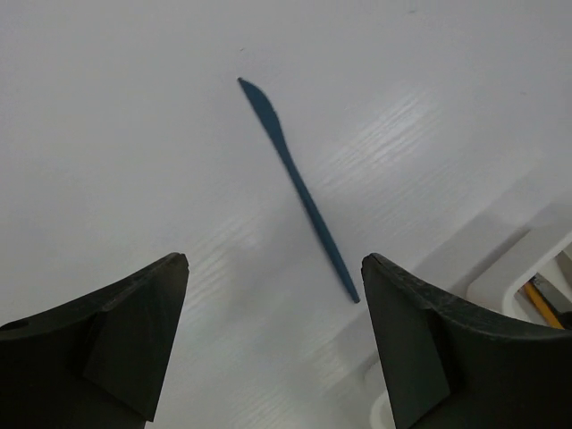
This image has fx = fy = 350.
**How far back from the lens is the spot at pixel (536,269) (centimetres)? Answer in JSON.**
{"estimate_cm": 20.0}

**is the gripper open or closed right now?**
it's open, with a wide gap between the two dark fingers.

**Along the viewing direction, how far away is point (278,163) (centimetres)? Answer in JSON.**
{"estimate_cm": 26.1}

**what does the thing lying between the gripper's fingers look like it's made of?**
probably plastic

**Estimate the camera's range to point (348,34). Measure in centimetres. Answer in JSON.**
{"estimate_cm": 26.8}

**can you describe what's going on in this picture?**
a dark blue knife lies diagonally on a plain pale surface, with two dark gripper fingers coming in from the bottom. at the lower right there's part of a white holder or container with something orange-yellow inside it. the lighting is pretty dim.

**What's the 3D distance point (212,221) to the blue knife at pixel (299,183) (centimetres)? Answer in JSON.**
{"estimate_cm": 7.0}

